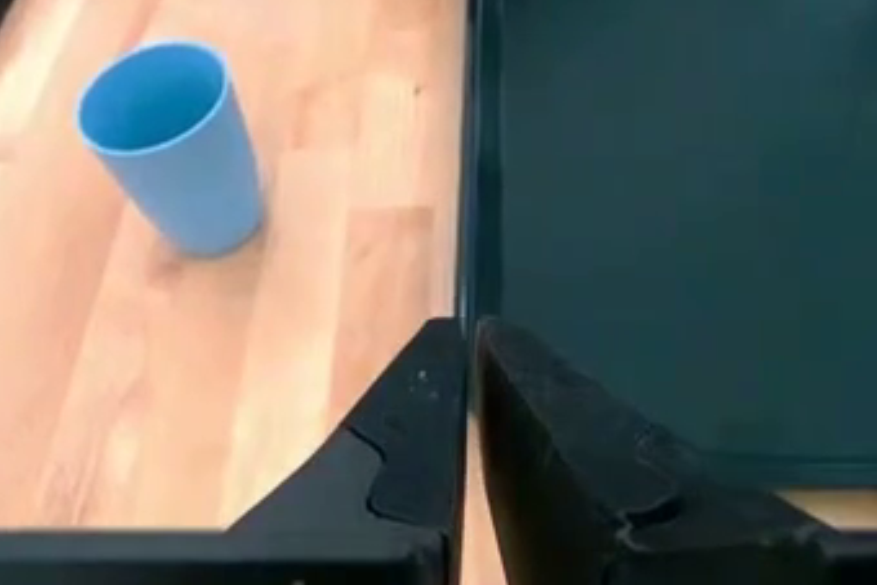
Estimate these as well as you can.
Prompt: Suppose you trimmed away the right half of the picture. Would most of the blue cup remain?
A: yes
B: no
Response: A

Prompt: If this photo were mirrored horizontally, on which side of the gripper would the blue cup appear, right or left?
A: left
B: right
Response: B

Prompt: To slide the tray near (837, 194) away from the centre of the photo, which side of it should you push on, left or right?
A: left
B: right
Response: A

